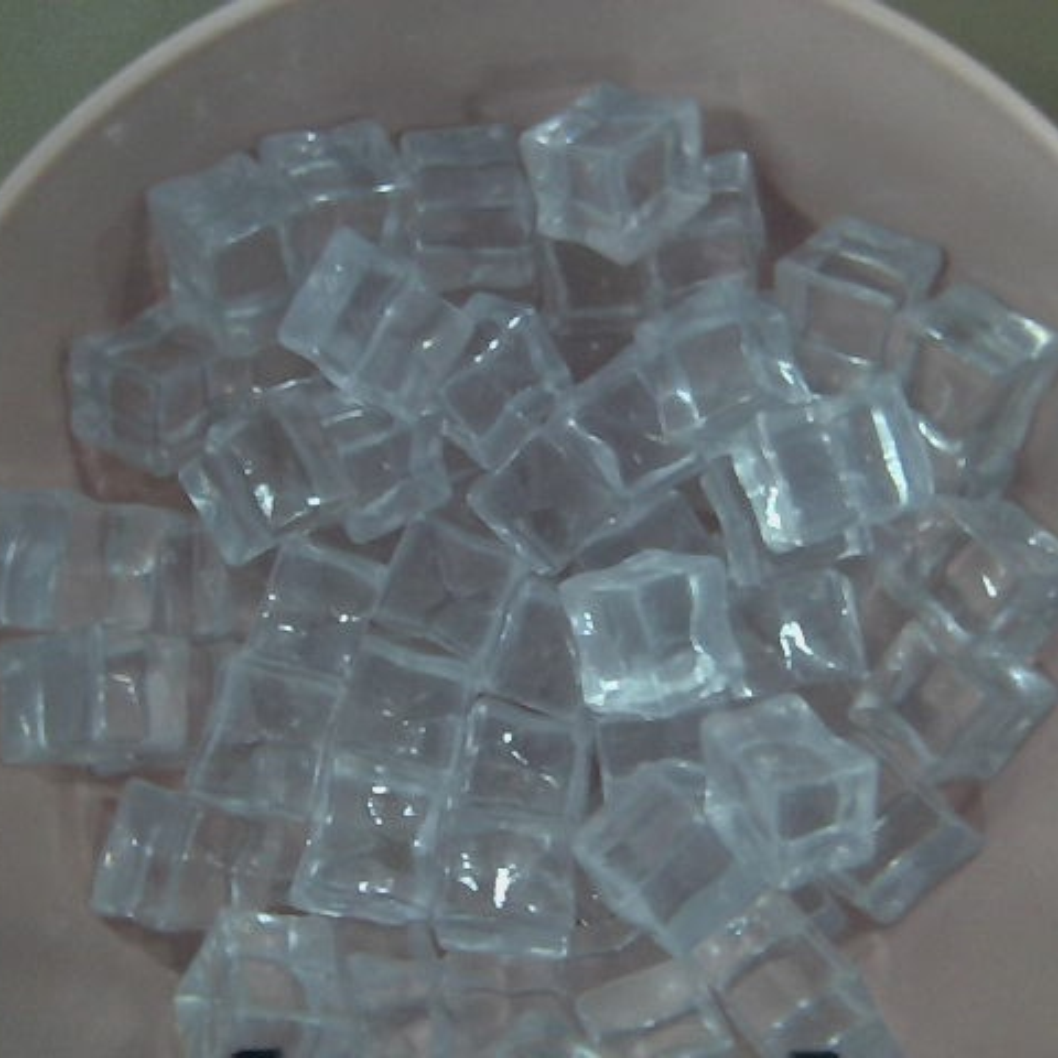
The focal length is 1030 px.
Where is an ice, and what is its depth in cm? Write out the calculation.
Location: (616, 166)
Endpoints: (605, 84), (625, 264)
Span in the image = sqrt((625 - 605)^2 + (264 - 84)^2) = 181 px
Real span: about 3.0 cm
Depth = focal length * real span / span in the image = 1030 * 3.0 / 181 = 17.1 cm
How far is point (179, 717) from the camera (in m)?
0.189
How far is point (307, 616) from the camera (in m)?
0.196
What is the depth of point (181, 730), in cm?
18.9
